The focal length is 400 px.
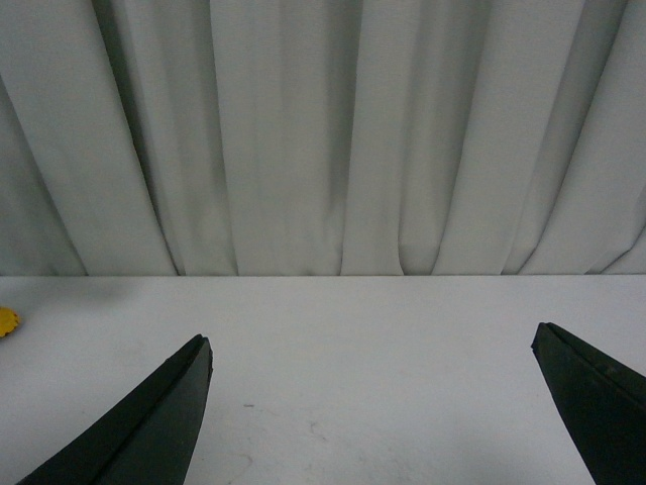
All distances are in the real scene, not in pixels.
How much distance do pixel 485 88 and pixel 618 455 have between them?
0.40m

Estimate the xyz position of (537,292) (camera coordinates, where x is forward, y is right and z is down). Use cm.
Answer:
(54.3, 29.1, 6.1)

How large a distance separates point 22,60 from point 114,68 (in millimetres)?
80

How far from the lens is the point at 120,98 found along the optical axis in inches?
17.08

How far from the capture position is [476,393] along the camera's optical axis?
0.40m

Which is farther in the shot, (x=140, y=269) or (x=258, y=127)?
(x=140, y=269)

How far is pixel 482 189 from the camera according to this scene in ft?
1.54

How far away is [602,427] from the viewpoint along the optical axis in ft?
0.26

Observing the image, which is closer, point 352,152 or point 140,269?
point 352,152

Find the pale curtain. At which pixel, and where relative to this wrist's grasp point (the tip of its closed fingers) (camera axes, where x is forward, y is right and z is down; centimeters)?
(323,131), offset (34.0, -0.8, -14.9)

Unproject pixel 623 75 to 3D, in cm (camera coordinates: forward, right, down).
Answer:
(39.5, 29.7, -17.1)

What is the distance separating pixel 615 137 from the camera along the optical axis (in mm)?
430

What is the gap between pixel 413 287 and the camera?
1.820ft

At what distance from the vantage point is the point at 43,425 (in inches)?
14.82

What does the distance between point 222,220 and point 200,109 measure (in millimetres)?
144

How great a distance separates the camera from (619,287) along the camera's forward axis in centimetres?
55.4

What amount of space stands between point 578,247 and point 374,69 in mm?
367

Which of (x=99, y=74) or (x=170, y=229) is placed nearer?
(x=99, y=74)
